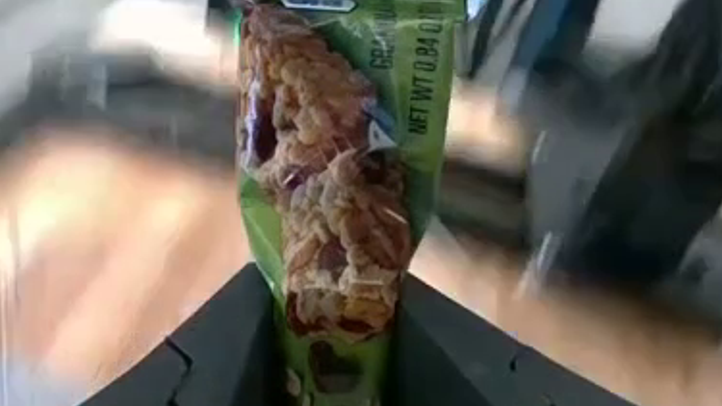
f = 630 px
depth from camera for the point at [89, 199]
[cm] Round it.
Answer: 36 cm
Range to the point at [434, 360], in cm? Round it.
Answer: 8 cm
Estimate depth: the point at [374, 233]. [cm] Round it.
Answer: 9 cm
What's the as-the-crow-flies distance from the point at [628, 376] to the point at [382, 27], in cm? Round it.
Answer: 34 cm
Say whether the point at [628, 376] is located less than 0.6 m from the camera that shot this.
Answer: yes
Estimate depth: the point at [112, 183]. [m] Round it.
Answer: 0.37 m
